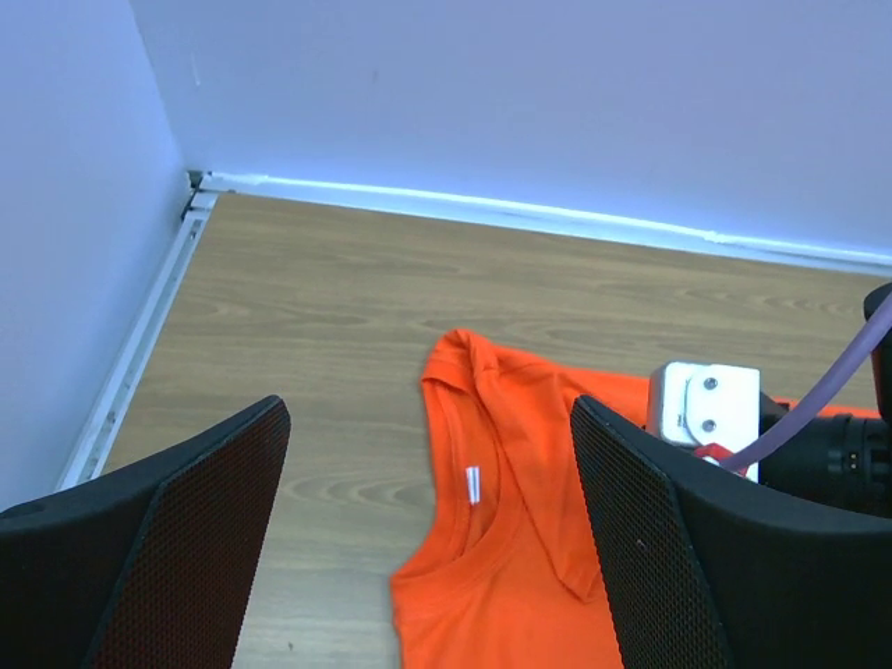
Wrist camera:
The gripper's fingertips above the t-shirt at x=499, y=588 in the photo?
yes

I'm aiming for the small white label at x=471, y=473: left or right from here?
right

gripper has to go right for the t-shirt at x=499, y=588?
yes

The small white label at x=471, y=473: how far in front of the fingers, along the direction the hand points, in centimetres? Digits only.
9.8

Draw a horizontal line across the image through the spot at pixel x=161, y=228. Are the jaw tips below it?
yes

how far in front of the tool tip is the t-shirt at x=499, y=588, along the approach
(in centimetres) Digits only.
2.6

